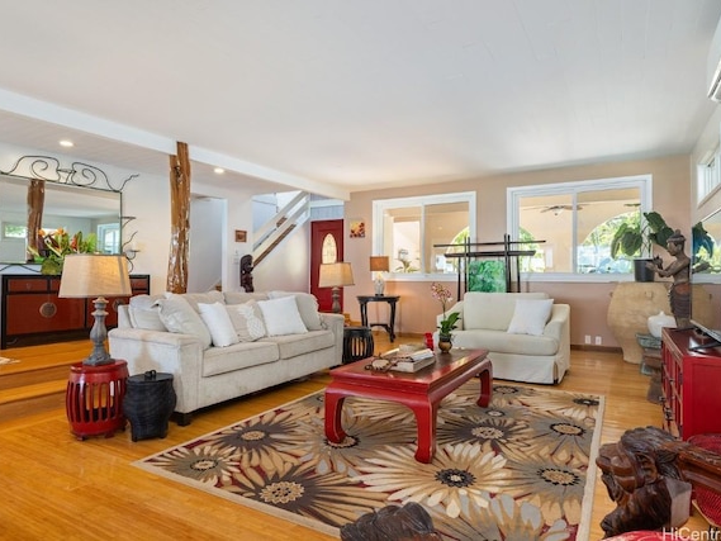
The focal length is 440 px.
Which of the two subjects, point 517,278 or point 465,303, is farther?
point 517,278

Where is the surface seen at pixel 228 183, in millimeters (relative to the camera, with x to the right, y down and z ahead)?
(-2059, -1367, 6902)

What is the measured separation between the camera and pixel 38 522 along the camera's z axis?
1.90m

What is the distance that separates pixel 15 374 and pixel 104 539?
2.63 m

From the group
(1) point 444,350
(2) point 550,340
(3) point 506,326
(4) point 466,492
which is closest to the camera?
(4) point 466,492

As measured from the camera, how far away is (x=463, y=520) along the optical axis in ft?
6.27

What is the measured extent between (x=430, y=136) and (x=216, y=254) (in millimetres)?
5375

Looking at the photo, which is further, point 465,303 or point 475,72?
point 465,303

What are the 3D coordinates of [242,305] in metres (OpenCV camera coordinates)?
(-1.11, 0.33, 4.15)

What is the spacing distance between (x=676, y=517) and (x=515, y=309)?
4.25 meters

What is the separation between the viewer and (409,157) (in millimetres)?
5784

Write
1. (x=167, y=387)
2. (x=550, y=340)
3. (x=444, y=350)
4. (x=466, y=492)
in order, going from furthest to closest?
1. (x=550, y=340)
2. (x=444, y=350)
3. (x=167, y=387)
4. (x=466, y=492)

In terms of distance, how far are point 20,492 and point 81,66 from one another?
2.86m

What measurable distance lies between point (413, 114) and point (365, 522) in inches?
160

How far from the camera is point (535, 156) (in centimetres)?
563

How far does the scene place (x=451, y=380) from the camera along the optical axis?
287 centimetres

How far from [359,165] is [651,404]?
4.39 m

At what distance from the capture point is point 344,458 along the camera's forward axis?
8.43ft

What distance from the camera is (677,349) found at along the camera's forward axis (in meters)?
2.35

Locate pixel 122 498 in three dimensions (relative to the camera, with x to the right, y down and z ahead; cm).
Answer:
(-113, 109, 210)

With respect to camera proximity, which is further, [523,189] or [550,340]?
[523,189]

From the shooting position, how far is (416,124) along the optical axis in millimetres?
4519

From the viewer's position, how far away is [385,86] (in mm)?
3607
